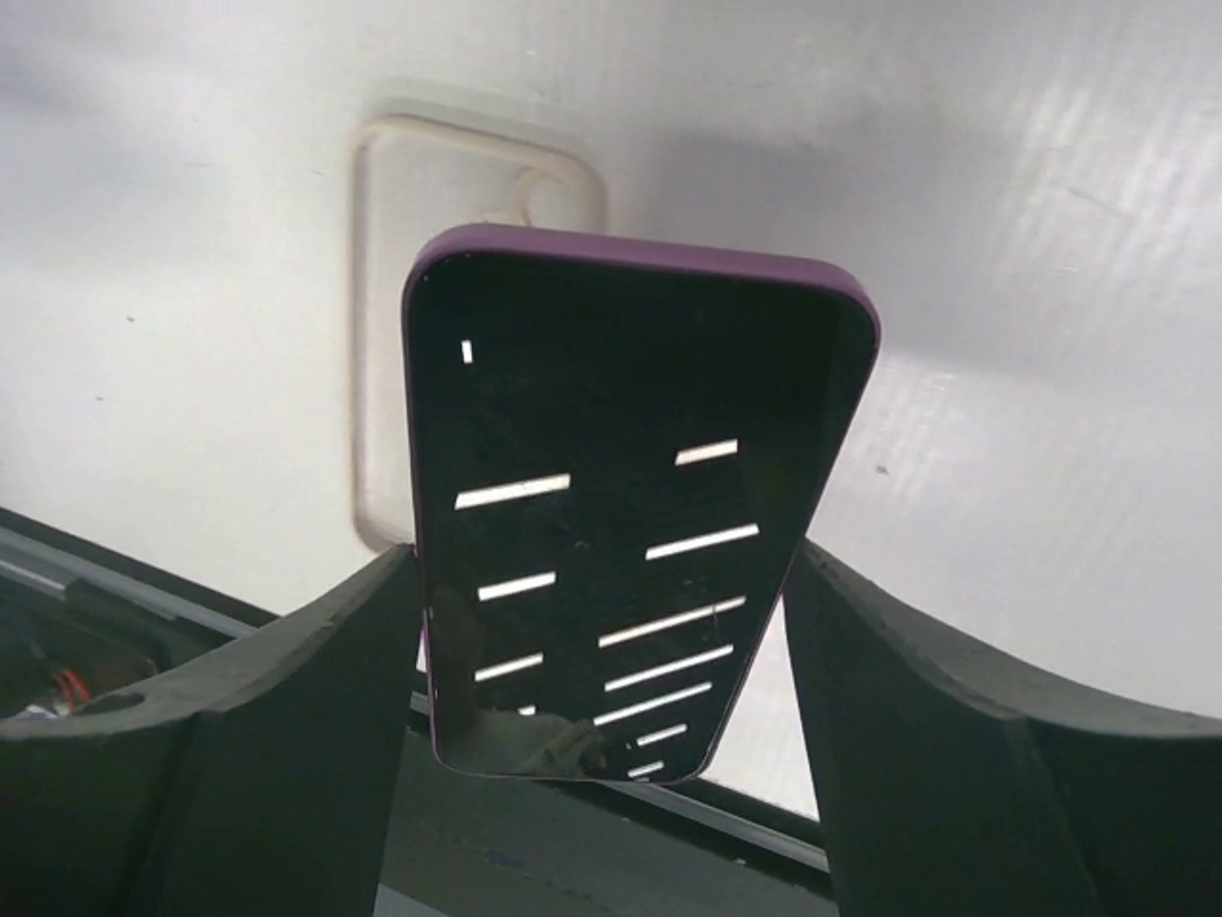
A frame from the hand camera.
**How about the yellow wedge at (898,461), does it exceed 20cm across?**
I don't see a yellow wedge.

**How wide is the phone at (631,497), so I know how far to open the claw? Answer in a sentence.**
I'd say 7.1cm.

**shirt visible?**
No.

